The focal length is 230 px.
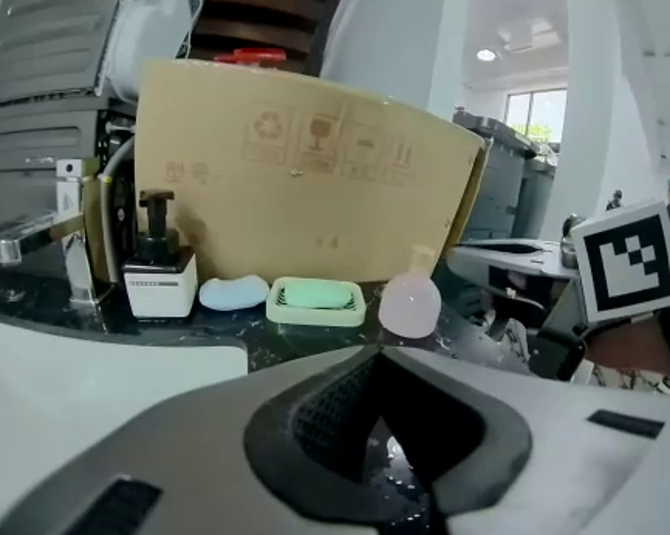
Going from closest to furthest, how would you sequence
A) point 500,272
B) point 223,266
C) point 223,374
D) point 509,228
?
point 500,272 < point 223,374 < point 223,266 < point 509,228

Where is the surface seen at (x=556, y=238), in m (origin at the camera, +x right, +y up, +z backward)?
(1.012, 0.103, -0.785)

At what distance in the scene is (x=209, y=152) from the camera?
0.800 feet

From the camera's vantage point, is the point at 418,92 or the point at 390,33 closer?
the point at 418,92

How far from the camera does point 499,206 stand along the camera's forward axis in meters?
0.81

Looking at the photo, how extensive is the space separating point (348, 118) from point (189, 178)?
0.21 m

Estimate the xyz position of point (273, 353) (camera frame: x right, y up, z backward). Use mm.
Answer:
(-65, -89, -242)

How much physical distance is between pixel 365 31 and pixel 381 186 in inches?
47.79

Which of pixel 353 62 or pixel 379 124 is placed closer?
pixel 379 124

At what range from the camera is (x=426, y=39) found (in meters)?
0.45

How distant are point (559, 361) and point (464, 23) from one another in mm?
844

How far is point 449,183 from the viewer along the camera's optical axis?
341mm

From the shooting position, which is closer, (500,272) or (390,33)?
(500,272)

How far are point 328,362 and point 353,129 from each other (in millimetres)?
267

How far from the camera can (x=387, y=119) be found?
0.26 meters

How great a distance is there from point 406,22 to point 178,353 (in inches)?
41.97

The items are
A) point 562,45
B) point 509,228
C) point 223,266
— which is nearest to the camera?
point 223,266

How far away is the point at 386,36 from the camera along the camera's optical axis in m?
0.66

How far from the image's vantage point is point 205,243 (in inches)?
11.88

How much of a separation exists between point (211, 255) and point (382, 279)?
0.891 feet

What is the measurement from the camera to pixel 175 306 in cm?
24.1

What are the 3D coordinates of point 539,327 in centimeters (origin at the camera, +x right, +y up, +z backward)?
(16.6, -5.6, -15.0)

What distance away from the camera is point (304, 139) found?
0.26 metres
